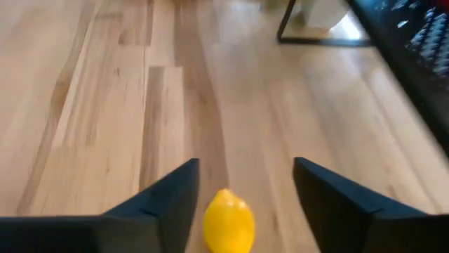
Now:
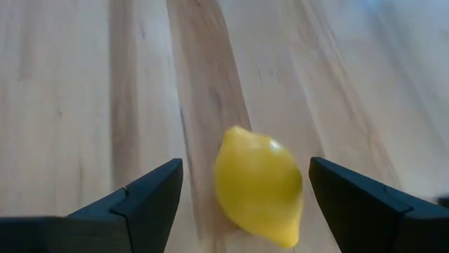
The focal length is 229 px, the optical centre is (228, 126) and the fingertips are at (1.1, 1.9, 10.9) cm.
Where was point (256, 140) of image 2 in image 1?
[232, 201]
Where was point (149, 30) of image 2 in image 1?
[169, 120]
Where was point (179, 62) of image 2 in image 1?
[187, 143]
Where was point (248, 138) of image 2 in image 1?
[227, 199]
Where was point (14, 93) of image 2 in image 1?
[82, 155]
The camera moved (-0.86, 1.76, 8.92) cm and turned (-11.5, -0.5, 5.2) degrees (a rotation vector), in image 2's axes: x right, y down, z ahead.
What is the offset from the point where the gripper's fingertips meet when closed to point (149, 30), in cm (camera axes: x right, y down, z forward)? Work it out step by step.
In image 1: (169, 120)
Lens distortion: small
Corrected for the turn = (169, 120) rotated by (11.5, 0.5, -5.2) degrees = (167, 79)
Shift in y = 79 - 30 = 49 px
Pixels from centre = 79 - 126 = -47 px
Depth = (focal length * move down - pixels from centre * move ahead) / shift = (229 * 1.76 - (-47) * 8.92) / 49 = (403.04 - (-419.24)) / 49 = 822.28 / 49 = 16.8 cm
Right of the camera = (x - centre x) * depth / focal length = (149 - 228) * 16.8 / 229 = -5.8 cm
Down from the camera = (y - centre y) * depth / focal length = (30 - 126) * 16.8 / 229 = -7.0 cm
Offset = (right, down, depth) - fingertips = (-5.8, -7.0, 16.8) - (1.1, 1.9, 10.9) = (-6.9, -8.9, 5.9) cm
Between the fingers? no
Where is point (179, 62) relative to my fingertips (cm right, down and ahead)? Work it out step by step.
In image 1: (187, 143)
Lens distortion: small
Corrected for the turn = (187, 143) rotated by (11.5, 0.5, -5.2) degrees = (189, 101)
Shift in y = 101 - 62 = 39 px
Pixels from centre = 101 - 126 = -25 px
Depth = (focal length * move down - pixels from centre * move ahead) / shift = (229 * 1.76 - (-25) * 8.92) / 39 = (403.04 - (-223)) / 39 = 626.04 / 39 = 16.1 cm
Right of the camera = (x - centre x) * depth / focal length = (179 - 228) * 16.1 / 229 = -3.4 cm
Down from the camera = (y - centre y) * depth / focal length = (62 - 126) * 16.1 / 229 = -4.5 cm
Offset = (right, down, depth) - fingertips = (-3.4, -4.5, 16.1) - (1.1, 1.9, 10.9) = (-4.5, -6.4, 5.2) cm
Between the fingers? no
